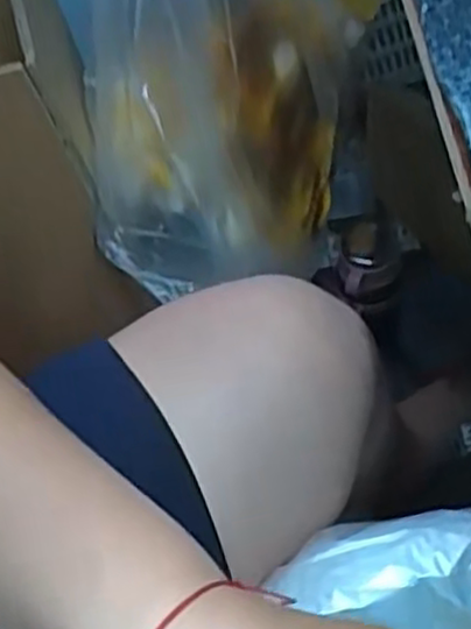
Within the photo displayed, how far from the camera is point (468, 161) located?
1.268 ft

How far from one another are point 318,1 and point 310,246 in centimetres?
22.3

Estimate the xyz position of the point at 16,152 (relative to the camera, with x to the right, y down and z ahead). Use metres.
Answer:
(-0.164, -0.121, 0.670)

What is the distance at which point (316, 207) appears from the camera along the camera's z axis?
0.813 metres

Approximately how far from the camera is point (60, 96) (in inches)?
29.66

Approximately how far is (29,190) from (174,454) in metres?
0.304

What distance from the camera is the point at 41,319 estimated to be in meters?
0.778

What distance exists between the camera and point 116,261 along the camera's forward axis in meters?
0.780

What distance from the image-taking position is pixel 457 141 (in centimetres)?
39.2

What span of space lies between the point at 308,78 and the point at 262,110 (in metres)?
0.054

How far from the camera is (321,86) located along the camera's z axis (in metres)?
0.780

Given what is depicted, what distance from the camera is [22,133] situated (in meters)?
0.658

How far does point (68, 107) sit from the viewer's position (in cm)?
77.6

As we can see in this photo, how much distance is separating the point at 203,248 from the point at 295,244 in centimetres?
9.2

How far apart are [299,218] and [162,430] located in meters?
0.386

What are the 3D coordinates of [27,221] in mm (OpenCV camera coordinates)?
(-169, -74, 720)

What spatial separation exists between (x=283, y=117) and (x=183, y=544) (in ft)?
1.952

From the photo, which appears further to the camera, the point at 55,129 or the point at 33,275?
the point at 33,275

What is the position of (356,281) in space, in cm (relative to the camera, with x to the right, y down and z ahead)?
(13.1, -3.5, 89.1)
